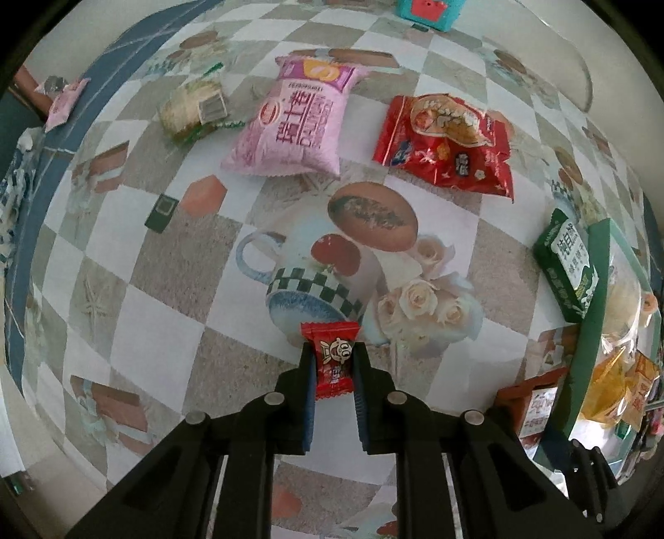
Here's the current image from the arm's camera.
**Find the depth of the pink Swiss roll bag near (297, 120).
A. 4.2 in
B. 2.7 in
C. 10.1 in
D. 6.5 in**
A

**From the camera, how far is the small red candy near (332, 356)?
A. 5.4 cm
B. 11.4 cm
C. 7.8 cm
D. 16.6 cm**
B

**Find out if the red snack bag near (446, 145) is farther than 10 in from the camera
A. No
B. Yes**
A

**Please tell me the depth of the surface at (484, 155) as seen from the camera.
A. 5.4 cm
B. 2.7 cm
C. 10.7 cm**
C

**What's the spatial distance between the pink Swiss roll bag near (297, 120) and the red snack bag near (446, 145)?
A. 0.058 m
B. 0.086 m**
B

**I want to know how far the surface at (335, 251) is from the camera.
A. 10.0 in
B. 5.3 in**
B

